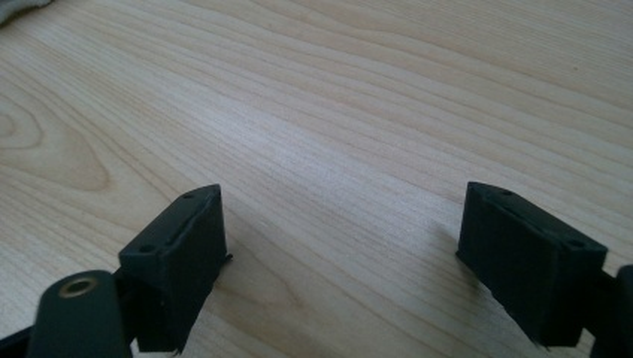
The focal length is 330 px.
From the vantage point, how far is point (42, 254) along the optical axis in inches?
4.05

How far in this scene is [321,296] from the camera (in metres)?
0.097

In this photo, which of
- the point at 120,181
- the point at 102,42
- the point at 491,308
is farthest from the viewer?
the point at 102,42

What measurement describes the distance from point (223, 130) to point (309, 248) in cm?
5.8

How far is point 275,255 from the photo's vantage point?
0.103 meters

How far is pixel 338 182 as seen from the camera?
0.116m

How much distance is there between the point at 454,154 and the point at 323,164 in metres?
0.050

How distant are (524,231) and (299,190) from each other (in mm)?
69

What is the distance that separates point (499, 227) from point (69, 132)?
15.2cm

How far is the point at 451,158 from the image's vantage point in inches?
4.77

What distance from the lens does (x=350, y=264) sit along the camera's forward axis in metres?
0.102

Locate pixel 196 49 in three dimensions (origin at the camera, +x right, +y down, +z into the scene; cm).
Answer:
(-5.5, -6.1, 15.0)

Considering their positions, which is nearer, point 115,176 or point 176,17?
point 115,176

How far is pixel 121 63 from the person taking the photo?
146 mm

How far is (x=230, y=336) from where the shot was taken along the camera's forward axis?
0.091 m

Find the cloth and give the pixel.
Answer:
(21, 8)

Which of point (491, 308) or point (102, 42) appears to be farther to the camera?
point (102, 42)

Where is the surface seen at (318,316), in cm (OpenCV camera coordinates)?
(0.1, 4.0, 9.4)
